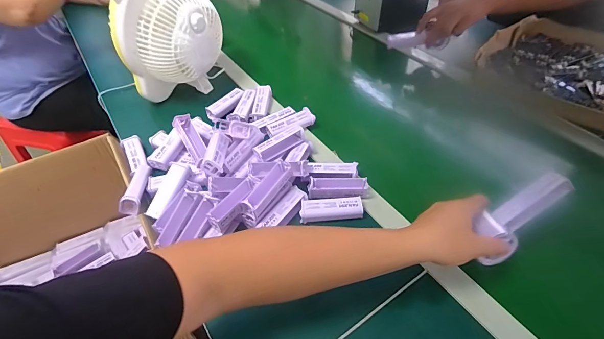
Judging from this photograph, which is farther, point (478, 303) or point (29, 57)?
point (29, 57)

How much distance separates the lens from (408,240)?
1.260 feet

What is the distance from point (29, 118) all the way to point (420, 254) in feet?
4.344

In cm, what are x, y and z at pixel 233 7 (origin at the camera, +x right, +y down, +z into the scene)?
(-36.7, -87.2, 177.4)

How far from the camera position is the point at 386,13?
990 mm

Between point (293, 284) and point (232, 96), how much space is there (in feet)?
1.712

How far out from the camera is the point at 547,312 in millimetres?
443

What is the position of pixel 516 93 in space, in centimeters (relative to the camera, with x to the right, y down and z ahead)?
(48.8, -17.3, 74.9)

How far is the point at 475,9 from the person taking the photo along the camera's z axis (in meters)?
0.766

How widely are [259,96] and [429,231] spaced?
1.632ft

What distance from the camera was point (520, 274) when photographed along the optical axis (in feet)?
1.570

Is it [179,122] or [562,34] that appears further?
[562,34]

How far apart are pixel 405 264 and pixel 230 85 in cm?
63.6

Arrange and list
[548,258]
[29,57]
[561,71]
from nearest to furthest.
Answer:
[548,258]
[561,71]
[29,57]

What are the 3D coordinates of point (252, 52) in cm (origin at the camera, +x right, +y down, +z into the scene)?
(-28.1, -66.6, 188.2)

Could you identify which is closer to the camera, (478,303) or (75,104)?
(478,303)

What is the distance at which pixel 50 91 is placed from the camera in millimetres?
1105

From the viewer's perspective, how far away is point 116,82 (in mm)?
849

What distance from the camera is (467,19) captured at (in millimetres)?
761

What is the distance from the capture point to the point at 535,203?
1.433 feet

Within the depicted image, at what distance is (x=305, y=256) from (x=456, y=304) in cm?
23.8

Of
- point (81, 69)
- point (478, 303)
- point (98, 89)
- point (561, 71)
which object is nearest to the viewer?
point (478, 303)

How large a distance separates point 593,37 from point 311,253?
0.982 m
